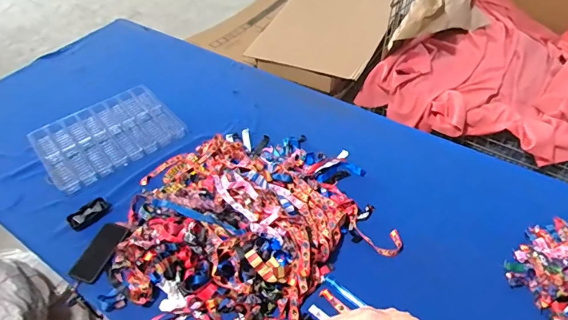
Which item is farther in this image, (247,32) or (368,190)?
(247,32)

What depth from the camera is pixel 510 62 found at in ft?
6.444

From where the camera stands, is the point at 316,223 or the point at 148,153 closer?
the point at 316,223

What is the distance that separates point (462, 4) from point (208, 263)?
2.045 m

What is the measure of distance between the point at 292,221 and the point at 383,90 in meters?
1.168

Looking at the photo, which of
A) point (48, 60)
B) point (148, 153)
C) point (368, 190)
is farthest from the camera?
point (48, 60)

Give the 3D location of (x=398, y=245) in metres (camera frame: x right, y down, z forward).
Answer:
(0.293, 0.220, 1.012)

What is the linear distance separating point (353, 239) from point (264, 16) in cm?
212.9

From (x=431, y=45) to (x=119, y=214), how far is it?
170.2 centimetres

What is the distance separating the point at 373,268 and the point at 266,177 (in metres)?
0.373

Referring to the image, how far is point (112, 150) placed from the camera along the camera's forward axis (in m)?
1.312

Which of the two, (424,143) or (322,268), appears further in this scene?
(424,143)

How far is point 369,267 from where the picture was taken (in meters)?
0.986

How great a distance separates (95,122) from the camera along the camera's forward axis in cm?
138.1

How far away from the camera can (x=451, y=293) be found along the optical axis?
3.026 feet

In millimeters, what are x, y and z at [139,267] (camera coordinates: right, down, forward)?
(-352, 261, 959)

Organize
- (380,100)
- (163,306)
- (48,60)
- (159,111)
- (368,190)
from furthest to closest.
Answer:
(380,100)
(48,60)
(159,111)
(368,190)
(163,306)

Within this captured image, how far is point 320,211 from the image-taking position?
1036mm

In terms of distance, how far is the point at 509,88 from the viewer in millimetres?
1858

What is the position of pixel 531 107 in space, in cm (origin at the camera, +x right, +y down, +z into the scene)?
(113.6, -24.0, 180.6)

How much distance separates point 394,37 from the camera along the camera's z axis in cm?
181.8

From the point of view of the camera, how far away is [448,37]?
2083mm

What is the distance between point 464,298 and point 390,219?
0.261m
